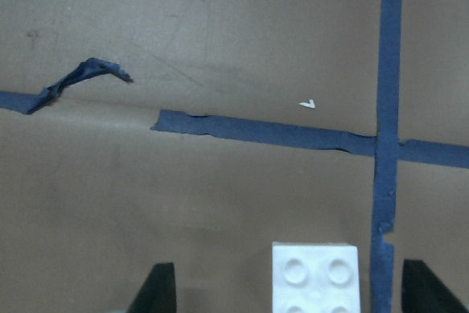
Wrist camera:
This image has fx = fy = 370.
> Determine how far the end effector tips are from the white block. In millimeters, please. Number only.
26
